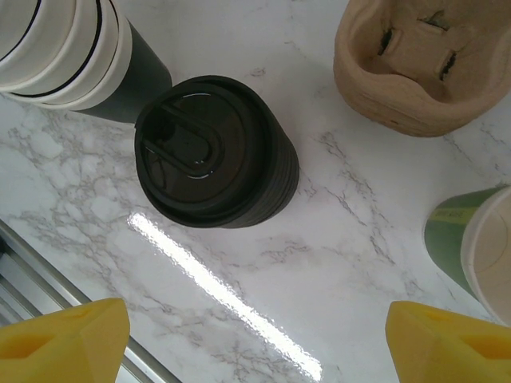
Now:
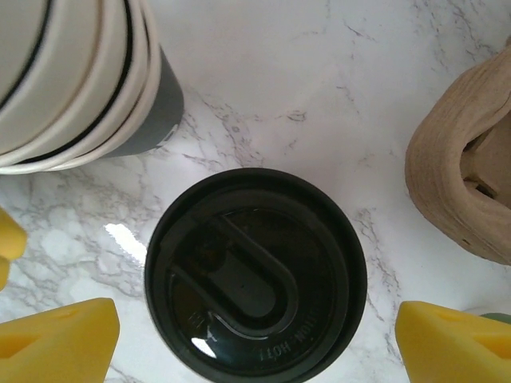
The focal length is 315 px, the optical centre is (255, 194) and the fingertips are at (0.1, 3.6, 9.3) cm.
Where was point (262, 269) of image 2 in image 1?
[197, 129]
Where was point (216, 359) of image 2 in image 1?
[178, 197]
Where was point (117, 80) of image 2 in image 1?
[94, 37]
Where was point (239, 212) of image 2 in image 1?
[179, 98]
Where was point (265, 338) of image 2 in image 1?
[206, 176]
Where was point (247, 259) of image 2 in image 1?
[187, 125]
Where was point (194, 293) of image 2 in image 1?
[158, 155]
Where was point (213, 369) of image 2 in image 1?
[175, 201]
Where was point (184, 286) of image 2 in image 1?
[152, 152]
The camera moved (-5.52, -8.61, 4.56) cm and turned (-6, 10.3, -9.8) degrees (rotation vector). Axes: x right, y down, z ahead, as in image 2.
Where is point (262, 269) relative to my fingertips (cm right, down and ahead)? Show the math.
Same point in image 1: (197, 129)
Lens distortion: small
With the camera's turn undone = (197, 129) rotated by (6, -10.3, 9.8) degrees = (149, 75)
Disparity in y = 75 - 269 = -194 px
Pixels from centre = 75 - 194 = -119 px
Depth = (focal length · move down - pixels from centre · move ahead) / disparity = (315 · (-8.61) - (-119) · 4.56) / (-194) = (-2712.15 - (-542.64)) / (-194) = -2169.51 / (-194) = 11.2 cm
Right of the camera = (x - centre x) · depth / focal length = (262 - 255) · 11.2 / 315 = 0.2 cm
Down from the camera = (y - centre y) · depth / focal length = (269 - 194) · 11.2 / 315 = 2.7 cm
From the fingertips = (right, down, depth) - fingertips = (0.2, 2.7, 11.2) - (0.1, 3.6, 9.3) = (0.1, -0.9, 1.9) cm
Between the fingers? no
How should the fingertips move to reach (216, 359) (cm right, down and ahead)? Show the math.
Same point in image 1: (178, 197)
Lens distortion: small
With the camera's turn undone = (178, 197) rotated by (6, -10.3, 9.8) degrees = (118, 144)
Disparity in y = 144 - 359 = -215 px
Pixels from centre = 144 - 194 = -50 px
Depth = (focal length · move down - pixels from centre · move ahead) / disparity = (315 · (-8.61) - (-50) · 4.56) / (-215) = (-2712.15 - (-228)) / (-215) = -2484.15 / (-215) = 11.6 cm
Right of the camera = (x - centre x) · depth / focal length = (216 - 255) · 11.6 / 315 = -1.4 cm
Down from the camera = (y - centre y) · depth / focal length = (359 - 194) · 11.6 / 315 = 6.1 cm
From the fingertips = (right, down, depth) - fingertips = (-1.4, 6.1, 11.6) - (0.1, 3.6, 9.3) = (-1.5, 2.5, 2.3) cm
Between the fingers? no
